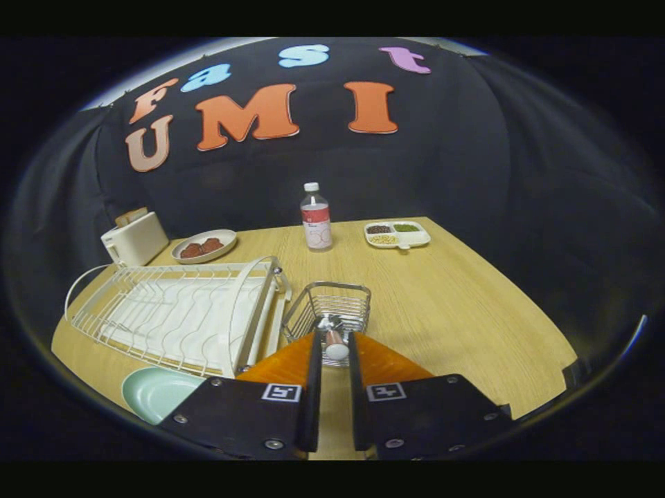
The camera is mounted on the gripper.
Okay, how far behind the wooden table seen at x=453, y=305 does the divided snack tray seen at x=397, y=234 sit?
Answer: about 22.8 centimetres
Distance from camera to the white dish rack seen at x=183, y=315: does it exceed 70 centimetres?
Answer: nope
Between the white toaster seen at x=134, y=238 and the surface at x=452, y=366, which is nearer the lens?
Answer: the surface at x=452, y=366
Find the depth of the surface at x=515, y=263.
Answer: about 80.4 centimetres
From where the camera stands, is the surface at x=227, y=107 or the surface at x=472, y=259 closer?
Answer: the surface at x=472, y=259
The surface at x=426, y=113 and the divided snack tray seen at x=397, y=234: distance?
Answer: about 48.7 centimetres
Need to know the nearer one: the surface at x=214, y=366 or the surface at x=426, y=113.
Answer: the surface at x=214, y=366
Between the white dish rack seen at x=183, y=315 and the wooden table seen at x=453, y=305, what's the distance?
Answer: about 43.7 centimetres
